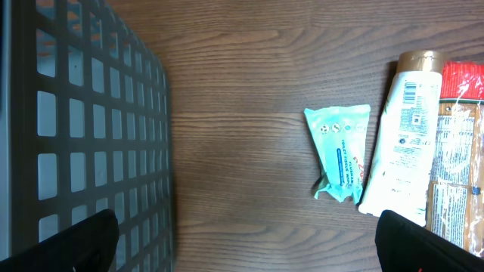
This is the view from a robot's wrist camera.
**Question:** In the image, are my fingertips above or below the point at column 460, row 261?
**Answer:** Above

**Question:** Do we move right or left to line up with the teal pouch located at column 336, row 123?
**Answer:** Right

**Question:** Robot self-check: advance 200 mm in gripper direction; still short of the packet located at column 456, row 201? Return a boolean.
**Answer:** False

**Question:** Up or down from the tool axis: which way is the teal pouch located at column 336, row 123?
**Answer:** Down

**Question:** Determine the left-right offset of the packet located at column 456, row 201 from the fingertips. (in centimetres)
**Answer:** 25.2 cm right

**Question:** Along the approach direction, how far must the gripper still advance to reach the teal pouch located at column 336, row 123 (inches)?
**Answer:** About 8.7 in

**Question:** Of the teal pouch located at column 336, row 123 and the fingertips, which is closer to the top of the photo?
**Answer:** The teal pouch located at column 336, row 123

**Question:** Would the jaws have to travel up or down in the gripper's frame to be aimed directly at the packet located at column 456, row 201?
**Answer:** Down

